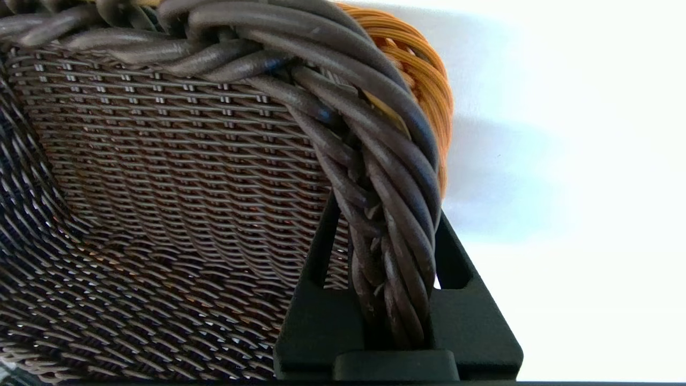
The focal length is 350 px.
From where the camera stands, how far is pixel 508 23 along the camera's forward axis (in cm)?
23.3

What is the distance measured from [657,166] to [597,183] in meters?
0.040

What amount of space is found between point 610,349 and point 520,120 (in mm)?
308

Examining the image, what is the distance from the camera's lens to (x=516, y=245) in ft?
1.069

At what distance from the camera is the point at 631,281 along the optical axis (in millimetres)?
320

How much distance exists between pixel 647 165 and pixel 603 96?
7.5 centimetres

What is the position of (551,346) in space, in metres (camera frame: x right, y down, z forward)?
(0.279, 0.165, 0.382)

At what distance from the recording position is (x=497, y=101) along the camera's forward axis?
26.1cm

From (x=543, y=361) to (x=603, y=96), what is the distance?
316 mm

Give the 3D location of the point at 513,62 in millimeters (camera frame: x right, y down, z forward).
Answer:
(149, -105, 244)

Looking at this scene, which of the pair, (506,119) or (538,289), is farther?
(538,289)

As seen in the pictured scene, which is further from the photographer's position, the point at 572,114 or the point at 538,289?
the point at 538,289

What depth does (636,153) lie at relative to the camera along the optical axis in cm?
25.8

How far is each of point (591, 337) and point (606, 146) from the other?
235 mm

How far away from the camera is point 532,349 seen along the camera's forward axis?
15.32 inches

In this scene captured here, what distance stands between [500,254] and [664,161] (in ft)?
0.480

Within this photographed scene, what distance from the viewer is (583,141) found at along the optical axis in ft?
0.860

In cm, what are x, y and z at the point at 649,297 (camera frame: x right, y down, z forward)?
(33.7, 9.2, 32.5)

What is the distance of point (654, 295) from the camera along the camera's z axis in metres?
0.323

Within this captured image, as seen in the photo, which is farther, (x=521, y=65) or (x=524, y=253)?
(x=524, y=253)

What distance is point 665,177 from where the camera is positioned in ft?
0.865
